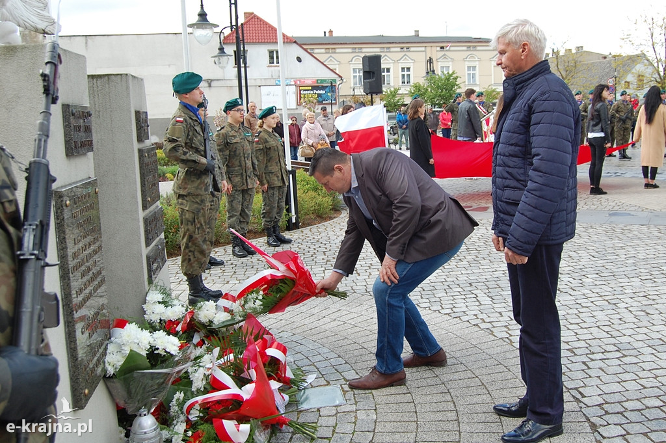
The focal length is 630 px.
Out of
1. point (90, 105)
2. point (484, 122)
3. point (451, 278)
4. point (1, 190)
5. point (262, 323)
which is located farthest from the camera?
point (484, 122)

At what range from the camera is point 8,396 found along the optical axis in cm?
146

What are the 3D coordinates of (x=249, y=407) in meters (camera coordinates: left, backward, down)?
(0.46, -3.43, 1.02)

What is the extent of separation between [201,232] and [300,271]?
2.60 metres

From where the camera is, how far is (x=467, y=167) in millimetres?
12586

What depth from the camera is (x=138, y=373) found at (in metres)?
3.25

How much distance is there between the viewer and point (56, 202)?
276 centimetres

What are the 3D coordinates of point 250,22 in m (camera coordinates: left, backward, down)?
(6.98, -53.34, -16.89)

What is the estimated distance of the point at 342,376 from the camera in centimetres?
449

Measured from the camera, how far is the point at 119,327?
365 cm

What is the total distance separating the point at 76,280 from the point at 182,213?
140 inches

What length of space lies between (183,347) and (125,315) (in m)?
0.61

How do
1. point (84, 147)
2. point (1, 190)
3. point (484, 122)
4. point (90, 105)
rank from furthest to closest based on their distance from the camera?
point (484, 122) → point (90, 105) → point (84, 147) → point (1, 190)

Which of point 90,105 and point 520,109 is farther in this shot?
point 90,105

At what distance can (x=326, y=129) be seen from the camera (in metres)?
20.3

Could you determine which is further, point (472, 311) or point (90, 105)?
point (472, 311)

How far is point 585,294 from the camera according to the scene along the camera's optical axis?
6.21 m

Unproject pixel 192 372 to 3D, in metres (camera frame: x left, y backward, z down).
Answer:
(0.84, -3.75, 0.90)

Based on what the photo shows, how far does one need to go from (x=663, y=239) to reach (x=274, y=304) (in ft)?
21.4

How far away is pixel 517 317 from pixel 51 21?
303cm

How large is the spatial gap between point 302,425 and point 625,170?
1574 centimetres

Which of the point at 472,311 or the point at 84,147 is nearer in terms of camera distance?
the point at 84,147

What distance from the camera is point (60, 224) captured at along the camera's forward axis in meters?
2.78
